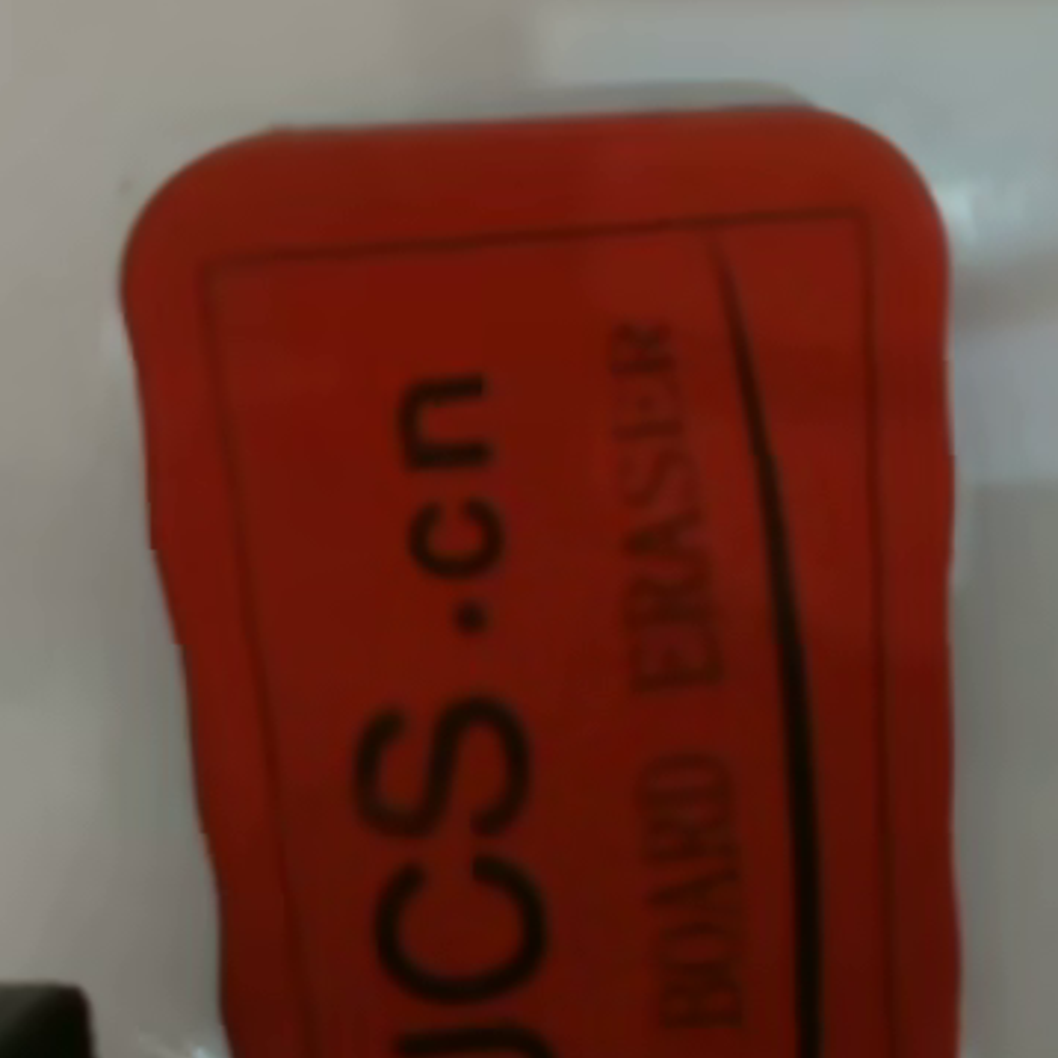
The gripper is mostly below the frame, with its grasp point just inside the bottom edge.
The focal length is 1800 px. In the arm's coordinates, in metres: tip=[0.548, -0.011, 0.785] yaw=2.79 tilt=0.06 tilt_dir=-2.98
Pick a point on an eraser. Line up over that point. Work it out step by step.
Eraser: at (539, 719)
Going straight down, the gripper lands at: (703, 976)
Error right in the image ~ -0.012 m
Error up in the image ~ 0.019 m
Image right, in the arm's axes = (cos(yaw), sin(yaw)) = (cos(2.79), sin(2.79)) = (-0.939, 0.344)
Image up, in the arm's axes = (-sin(yaw), cos(yaw)) = (-0.344, -0.939)
Move = error right * image right + error up * image up = -0.012 * (-0.939, 0.344) + 0.019 * (-0.344, -0.939) = (0.005, -0.022) m
Target = tip + move = (0.548, -0.011) + (0.005, -0.022) = (0.553, -0.033) m
Length of the move = sqrt(0.005**2 + (-0.022)**2) = 0.023 m
Already lined up (within 0.02 m)? 0.023 >= 0.02, so no
